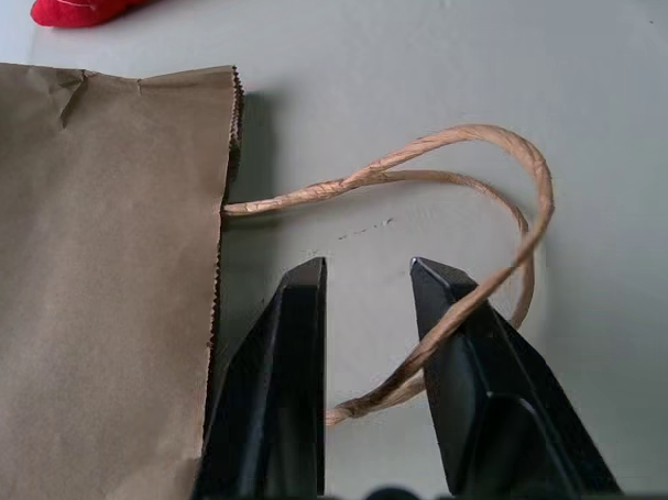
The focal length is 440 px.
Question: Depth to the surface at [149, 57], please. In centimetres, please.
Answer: 18.7cm

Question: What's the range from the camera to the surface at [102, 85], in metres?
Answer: 0.159m

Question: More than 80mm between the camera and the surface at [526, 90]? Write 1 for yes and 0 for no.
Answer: 1

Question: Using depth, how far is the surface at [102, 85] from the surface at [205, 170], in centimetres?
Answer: 5.9cm

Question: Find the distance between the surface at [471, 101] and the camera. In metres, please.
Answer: 0.154m

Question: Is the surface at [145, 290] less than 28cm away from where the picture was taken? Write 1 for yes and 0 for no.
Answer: 1

